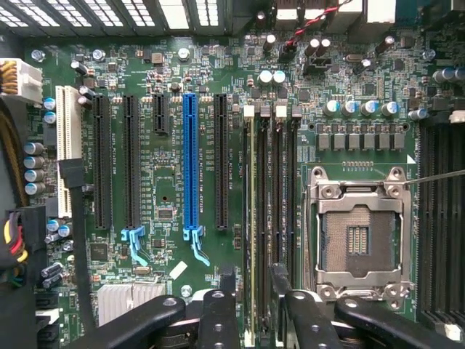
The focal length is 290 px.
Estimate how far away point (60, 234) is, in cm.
19.1
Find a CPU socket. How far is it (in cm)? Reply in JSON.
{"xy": [359, 219], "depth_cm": 19.7}
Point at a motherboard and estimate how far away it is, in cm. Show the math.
Pixel: (241, 154)
Endpoints: (26, 191), (415, 185)
Apparent size = sqrt((415 - 26)^2 + (191 - 185)^2) = 389 px
Real size: about 26.7 cm
Depth = focal length * real size / apparent size = 290 * 26.7 / 389 = 19.9 cm
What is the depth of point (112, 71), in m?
0.196
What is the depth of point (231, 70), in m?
0.197
